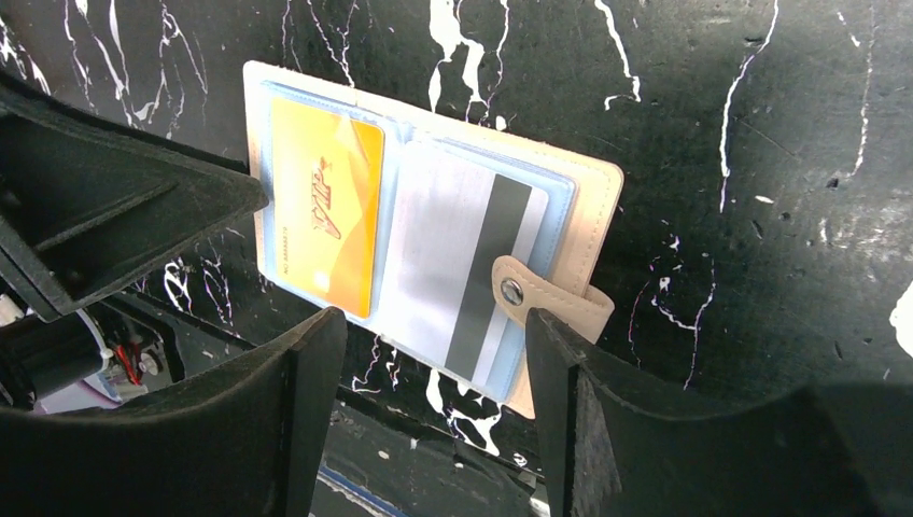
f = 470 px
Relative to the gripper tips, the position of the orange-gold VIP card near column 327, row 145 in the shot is higher.
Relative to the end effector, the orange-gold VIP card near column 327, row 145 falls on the left.
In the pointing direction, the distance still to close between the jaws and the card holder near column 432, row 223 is 1.5 inches.
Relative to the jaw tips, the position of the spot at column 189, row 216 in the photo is higher.
